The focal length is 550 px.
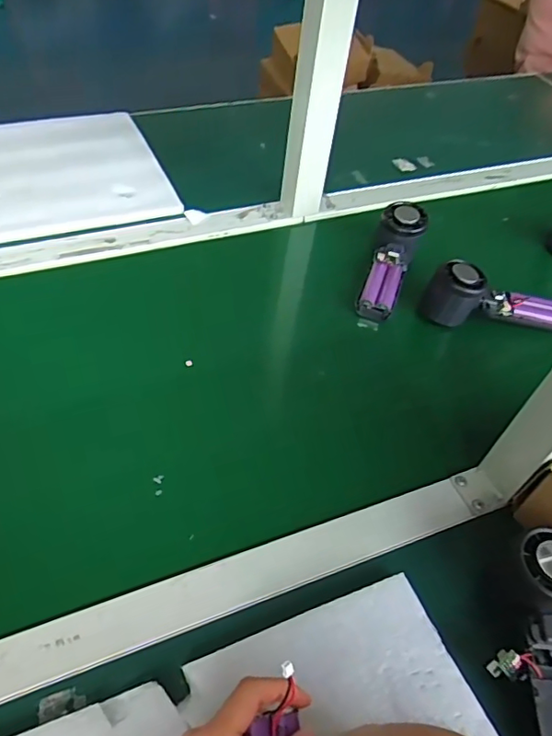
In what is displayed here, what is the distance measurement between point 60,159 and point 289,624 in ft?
2.27

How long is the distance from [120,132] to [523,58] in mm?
1280

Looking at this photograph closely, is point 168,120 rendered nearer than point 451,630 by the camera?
No

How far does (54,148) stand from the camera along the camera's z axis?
0.79 m

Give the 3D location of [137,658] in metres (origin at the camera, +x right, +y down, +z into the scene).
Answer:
(-0.097, 0.203, 0.363)

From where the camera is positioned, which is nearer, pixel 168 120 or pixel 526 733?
pixel 526 733

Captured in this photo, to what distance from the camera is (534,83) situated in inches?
45.18

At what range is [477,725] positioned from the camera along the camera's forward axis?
0.35 meters

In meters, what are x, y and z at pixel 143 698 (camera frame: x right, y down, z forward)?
(-0.087, 0.217, 0.339)

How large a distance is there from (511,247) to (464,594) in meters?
0.62

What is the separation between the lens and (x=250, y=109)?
3.050ft

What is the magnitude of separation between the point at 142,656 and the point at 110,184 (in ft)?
1.96

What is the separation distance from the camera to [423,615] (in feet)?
1.29

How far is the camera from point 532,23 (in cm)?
154.4

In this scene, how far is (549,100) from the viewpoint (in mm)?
1166

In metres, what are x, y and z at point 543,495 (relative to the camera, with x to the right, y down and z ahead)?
(0.208, 0.100, 0.431)

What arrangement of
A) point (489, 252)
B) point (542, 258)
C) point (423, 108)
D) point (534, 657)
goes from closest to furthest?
1. point (534, 657)
2. point (542, 258)
3. point (489, 252)
4. point (423, 108)

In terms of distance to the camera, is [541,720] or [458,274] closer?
[541,720]

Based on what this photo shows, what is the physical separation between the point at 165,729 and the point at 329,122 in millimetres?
618

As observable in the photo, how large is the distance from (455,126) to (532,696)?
3.214ft

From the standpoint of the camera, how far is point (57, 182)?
2.403 ft

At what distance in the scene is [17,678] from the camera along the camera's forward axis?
1.133 feet

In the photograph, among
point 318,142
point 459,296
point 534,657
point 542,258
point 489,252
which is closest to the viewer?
point 534,657
